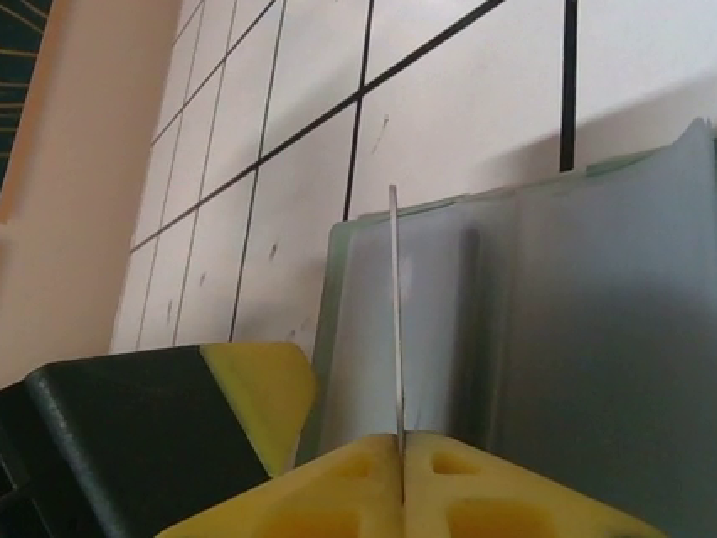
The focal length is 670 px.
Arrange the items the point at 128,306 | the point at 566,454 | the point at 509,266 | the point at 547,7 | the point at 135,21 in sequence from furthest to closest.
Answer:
the point at 135,21 → the point at 128,306 → the point at 547,7 → the point at 509,266 → the point at 566,454

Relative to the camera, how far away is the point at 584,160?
132mm

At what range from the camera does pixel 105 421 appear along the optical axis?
0.144m

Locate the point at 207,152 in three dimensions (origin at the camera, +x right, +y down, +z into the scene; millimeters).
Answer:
(-93, -73, 411)

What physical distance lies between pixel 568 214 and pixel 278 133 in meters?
0.207

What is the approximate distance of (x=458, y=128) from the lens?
17.4 cm

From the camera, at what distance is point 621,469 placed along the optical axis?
0.097 m

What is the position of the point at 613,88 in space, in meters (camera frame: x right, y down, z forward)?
(0.051, -0.036, 0.128)

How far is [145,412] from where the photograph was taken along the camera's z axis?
0.147 meters

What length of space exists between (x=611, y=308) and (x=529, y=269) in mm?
23

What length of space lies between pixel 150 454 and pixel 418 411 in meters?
0.058

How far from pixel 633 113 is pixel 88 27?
0.652m

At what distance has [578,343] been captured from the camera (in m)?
0.109

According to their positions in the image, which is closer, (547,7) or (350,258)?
(547,7)

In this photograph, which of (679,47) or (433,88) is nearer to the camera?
(679,47)

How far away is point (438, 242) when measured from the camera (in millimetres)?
155

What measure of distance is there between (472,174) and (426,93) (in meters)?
0.040

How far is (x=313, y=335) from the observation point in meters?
0.228

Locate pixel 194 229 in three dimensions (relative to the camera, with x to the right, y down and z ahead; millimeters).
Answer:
(-98, -24, 401)

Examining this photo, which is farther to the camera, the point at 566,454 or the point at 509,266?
the point at 509,266

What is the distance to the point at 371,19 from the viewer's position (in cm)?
23.7

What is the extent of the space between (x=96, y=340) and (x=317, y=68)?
17.18 inches

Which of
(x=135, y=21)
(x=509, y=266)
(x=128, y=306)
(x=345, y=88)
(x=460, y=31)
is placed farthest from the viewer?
(x=135, y=21)
